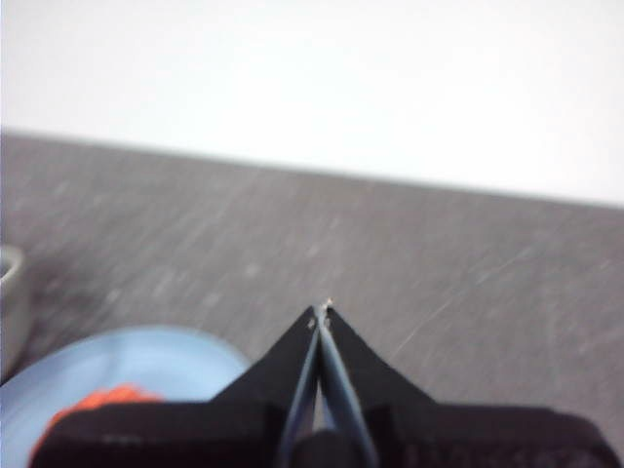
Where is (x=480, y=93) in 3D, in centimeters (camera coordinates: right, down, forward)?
(25.1, -21.9, 69.1)

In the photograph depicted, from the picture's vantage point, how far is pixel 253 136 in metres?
0.795

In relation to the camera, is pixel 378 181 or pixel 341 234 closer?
pixel 341 234

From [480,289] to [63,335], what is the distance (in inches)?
16.82

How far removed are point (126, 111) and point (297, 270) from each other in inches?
20.61

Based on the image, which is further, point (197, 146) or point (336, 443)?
point (197, 146)

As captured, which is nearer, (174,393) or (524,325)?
(174,393)

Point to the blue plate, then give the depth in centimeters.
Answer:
[146, 367], 36.6 centimeters

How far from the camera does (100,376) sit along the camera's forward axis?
35.5 centimetres

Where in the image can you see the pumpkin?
(97, 402)

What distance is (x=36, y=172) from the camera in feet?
2.335

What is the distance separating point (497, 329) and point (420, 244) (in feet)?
0.552

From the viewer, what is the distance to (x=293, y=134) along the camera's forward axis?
779 millimetres

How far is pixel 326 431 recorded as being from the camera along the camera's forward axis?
0.252ft

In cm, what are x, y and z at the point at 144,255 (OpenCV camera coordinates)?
(-20.6, 2.7, 52.0)

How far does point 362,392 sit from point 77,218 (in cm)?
60.7

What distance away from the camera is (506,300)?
0.486 m

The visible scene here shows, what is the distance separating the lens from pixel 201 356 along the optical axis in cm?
36.9

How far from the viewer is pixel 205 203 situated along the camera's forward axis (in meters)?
0.655
